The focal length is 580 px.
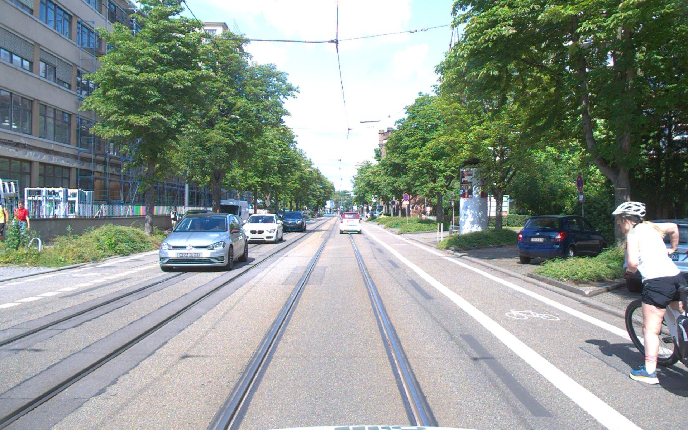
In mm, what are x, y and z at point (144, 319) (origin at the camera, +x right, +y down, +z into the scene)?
(-2904, 1454, 8174)

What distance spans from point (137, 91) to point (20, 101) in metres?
22.9

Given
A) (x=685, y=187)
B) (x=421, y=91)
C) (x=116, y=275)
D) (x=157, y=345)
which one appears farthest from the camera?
(x=421, y=91)

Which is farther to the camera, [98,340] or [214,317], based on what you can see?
[214,317]

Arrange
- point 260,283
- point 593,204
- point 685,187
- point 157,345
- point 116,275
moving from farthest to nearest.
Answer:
point 593,204, point 685,187, point 116,275, point 260,283, point 157,345

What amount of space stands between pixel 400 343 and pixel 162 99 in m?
21.7

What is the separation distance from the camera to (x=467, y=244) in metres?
25.8

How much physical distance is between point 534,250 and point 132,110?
1983cm

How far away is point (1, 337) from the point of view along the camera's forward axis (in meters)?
6.89

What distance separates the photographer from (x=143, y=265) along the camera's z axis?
55.5ft

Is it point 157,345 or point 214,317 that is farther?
point 214,317

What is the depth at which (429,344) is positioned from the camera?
6815 mm

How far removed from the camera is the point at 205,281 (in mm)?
12463

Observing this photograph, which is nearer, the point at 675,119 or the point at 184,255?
the point at 184,255

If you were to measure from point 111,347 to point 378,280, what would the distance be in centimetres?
722

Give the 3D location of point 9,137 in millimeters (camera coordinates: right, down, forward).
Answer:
(-22280, -4655, 37925)

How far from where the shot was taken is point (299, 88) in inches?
1564

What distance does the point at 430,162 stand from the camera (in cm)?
4428

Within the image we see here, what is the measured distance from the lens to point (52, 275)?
14651 millimetres

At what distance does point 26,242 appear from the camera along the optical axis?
1735 centimetres

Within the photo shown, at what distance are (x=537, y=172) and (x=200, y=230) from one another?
20501 millimetres

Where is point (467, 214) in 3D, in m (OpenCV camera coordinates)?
(6.50, 0.17, 31.98)

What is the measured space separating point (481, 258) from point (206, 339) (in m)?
14.8
